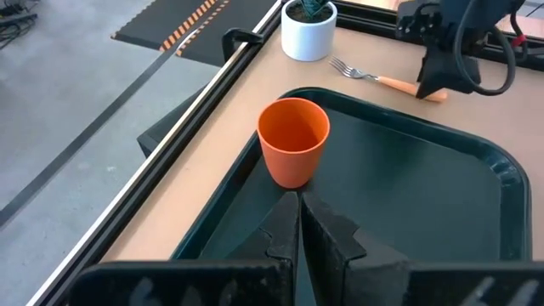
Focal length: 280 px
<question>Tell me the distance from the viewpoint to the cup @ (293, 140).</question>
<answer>35.9 centimeters</answer>
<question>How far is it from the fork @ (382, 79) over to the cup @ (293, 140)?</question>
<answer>23.6 centimeters</answer>
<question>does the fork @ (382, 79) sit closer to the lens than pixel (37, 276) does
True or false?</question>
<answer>True</answer>
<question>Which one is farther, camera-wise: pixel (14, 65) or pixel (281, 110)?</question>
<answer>Pixel (14, 65)</answer>
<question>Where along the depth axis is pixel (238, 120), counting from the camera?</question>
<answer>45.3 centimeters</answer>
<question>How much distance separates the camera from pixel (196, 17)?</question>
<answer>228.3 centimeters</answer>
